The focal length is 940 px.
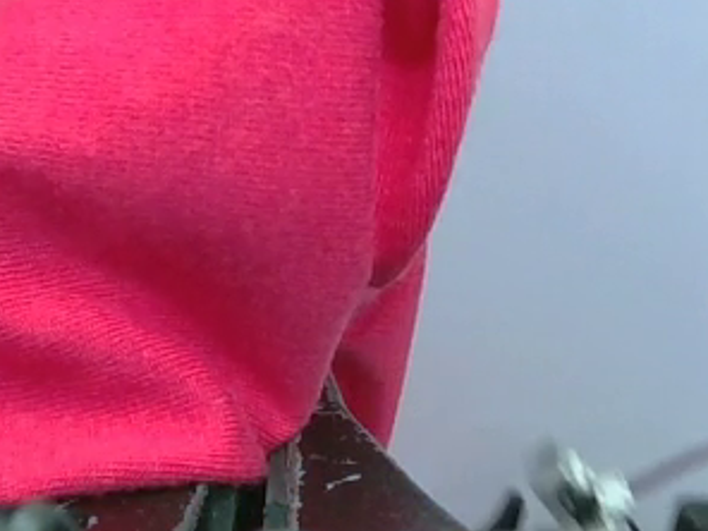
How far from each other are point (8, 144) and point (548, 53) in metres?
0.816

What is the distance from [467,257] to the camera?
0.911 meters

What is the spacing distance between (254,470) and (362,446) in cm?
1.4

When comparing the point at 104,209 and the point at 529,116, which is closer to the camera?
the point at 104,209

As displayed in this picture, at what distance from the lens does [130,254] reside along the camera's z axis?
9.1 centimetres

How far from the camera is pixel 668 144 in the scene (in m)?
0.812

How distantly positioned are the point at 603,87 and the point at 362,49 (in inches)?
30.53

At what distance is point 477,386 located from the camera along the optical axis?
36.19 inches

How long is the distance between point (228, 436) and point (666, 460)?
807 mm

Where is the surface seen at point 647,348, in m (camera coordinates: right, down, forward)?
(0.256, 0.072, 0.834)

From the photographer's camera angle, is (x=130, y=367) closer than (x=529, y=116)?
Yes

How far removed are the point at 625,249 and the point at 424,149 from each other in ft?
2.503

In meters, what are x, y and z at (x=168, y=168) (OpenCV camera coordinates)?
(-0.018, -0.009, 0.090)

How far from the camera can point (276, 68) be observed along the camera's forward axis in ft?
0.316

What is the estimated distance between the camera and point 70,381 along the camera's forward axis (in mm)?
90

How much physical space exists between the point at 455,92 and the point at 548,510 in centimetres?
51.6

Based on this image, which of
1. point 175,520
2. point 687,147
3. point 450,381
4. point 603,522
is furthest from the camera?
point 450,381

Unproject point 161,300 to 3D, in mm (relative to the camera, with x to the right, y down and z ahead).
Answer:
(-20, 3, 95)

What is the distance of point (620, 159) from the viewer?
0.831 meters

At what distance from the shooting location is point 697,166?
802mm

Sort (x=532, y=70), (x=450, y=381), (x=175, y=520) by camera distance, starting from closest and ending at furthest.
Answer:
1. (x=175, y=520)
2. (x=532, y=70)
3. (x=450, y=381)

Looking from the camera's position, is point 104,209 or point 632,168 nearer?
point 104,209

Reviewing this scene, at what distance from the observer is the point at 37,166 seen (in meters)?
0.086
